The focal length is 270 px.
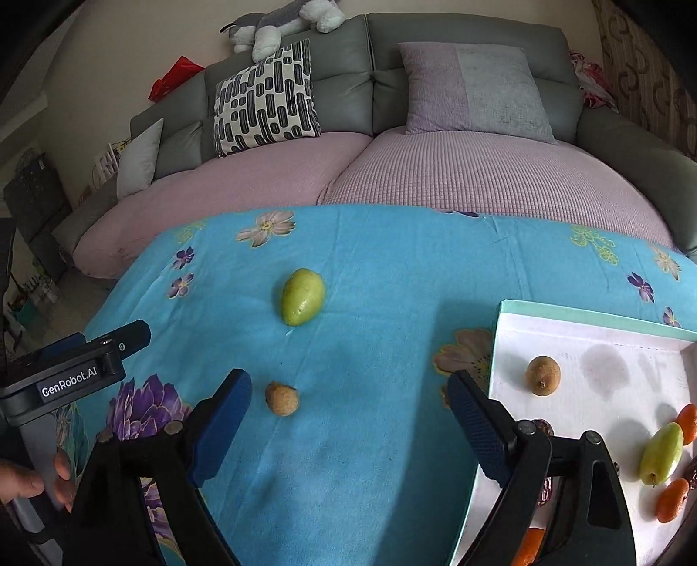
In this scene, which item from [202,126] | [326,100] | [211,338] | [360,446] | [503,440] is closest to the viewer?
[503,440]

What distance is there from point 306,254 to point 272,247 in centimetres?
5.3

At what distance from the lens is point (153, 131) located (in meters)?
0.861

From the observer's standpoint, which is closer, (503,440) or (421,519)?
(503,440)

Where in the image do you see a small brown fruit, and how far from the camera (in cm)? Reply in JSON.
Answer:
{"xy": [282, 399], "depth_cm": 15.7}

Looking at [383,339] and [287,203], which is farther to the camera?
[287,203]

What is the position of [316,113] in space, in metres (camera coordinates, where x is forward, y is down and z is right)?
(0.707, -0.601, -0.097)

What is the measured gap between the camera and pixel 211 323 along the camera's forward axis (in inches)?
9.44

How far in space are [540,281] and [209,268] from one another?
0.363 metres

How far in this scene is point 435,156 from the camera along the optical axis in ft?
1.363

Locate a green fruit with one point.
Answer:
(661, 453)

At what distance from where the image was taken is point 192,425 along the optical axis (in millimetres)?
69

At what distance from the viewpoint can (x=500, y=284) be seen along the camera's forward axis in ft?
0.681

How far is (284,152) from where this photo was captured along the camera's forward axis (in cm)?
60.3

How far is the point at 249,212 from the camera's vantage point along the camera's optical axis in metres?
0.378

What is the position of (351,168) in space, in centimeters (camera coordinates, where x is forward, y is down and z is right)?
(47.8, -25.7, 0.8)

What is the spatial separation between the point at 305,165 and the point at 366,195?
0.225 meters

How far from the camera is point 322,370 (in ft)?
0.619

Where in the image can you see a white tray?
[584, 344]

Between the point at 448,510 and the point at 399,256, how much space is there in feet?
0.712
